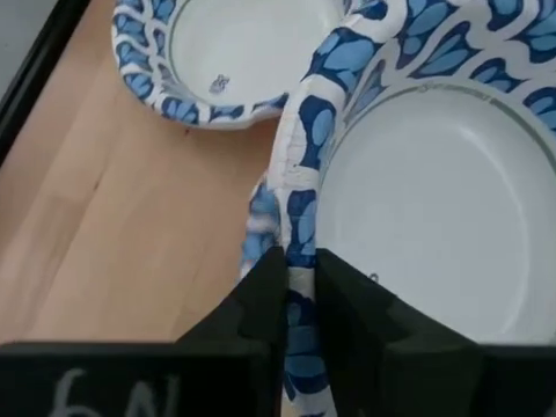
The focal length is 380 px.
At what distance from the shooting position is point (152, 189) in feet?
0.85

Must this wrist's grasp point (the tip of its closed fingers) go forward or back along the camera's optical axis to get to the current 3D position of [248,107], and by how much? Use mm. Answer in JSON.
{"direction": "forward", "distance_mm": 109}

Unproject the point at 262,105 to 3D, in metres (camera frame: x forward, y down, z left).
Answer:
(0.217, -0.060, 0.010)

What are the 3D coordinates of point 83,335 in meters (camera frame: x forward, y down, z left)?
(0.232, 0.082, 0.126)

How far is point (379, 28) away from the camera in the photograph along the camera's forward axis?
4.46 inches

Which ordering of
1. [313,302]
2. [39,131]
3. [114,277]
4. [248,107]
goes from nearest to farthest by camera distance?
[313,302]
[248,107]
[114,277]
[39,131]

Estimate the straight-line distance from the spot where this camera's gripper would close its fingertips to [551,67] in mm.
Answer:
126

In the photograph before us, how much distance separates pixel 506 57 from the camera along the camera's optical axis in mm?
144

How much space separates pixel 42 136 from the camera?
11.18 inches

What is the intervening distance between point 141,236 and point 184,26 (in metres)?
0.17

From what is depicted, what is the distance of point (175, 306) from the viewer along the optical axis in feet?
0.76

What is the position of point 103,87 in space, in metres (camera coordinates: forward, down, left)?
(0.292, -0.098, 0.142)

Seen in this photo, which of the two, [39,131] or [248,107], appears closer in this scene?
[248,107]

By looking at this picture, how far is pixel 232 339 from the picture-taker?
0.06 m

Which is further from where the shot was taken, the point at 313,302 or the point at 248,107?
the point at 248,107

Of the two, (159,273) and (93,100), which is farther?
(93,100)

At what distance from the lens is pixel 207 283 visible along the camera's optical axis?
0.768ft

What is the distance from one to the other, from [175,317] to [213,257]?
4.4 cm

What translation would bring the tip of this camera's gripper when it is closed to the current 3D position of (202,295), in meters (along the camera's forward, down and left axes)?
(0.122, 0.037, 0.052)

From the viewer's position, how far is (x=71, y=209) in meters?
0.26

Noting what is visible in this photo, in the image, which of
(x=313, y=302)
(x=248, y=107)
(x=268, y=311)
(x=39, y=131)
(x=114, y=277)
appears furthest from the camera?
(x=39, y=131)

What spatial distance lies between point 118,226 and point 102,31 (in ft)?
0.59

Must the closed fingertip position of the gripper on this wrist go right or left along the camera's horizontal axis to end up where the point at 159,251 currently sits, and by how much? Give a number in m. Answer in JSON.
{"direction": "left", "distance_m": 0.083}

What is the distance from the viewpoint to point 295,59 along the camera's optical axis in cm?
27.1

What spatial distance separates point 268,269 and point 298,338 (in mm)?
21

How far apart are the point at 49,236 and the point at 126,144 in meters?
0.09

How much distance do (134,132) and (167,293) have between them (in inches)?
4.92
